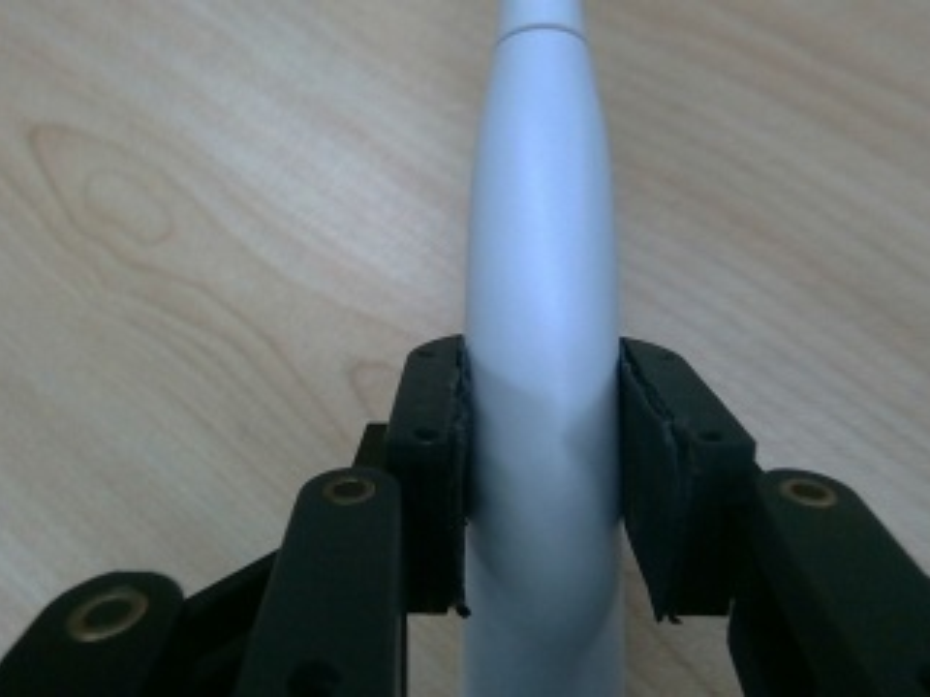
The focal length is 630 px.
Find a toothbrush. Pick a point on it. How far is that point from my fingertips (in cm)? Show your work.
Where the fingertips would meet: at (534, 384), depth ≈ 11.2 cm
Toothbrush: at (542, 631), depth ≈ 8.8 cm
Forward = object depth - fingertip depth = 8.8 - 11.2 = -2.4 cm
Right of the fingertips ≈ -0.1 cm
Down from the fingertips ≈ 3.3 cm
Total distance = √(forward² + right² + down²) = √((-2.4)² + (-0.1)² + 3.3²) = 4.1 cm
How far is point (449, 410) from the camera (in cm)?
8.0
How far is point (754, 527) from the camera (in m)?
0.07
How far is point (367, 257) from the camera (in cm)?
14.0
